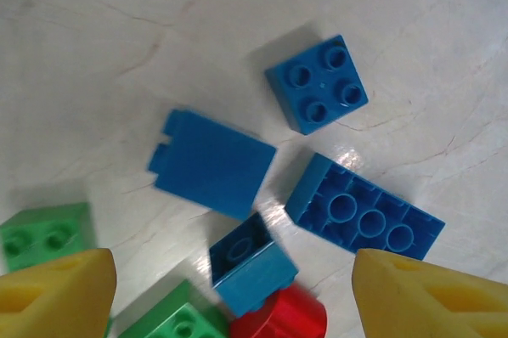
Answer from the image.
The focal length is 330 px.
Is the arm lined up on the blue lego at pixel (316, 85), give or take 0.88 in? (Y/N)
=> N.
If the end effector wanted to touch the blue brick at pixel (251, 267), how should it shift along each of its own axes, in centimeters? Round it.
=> 1 right, 3 down and 3 forward
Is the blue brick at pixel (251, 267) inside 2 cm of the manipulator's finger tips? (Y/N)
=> N.
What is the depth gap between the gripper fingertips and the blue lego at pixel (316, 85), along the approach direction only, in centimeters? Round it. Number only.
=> 6
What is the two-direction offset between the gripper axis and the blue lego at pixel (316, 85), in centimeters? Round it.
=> 3 right and 3 up
